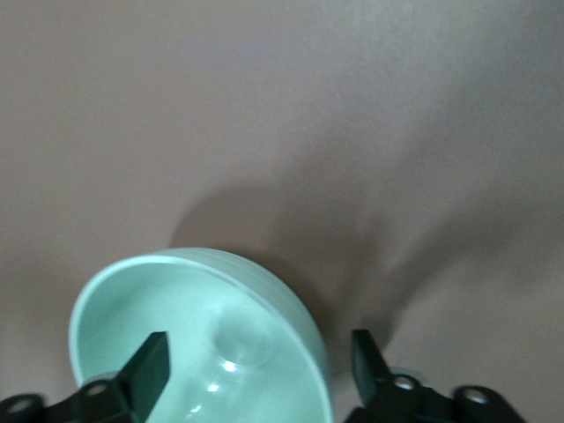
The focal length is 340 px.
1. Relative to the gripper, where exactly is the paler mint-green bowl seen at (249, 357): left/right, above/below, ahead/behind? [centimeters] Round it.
Shift 1 centimeter left, 2 centimeters down and 2 centimeters forward.
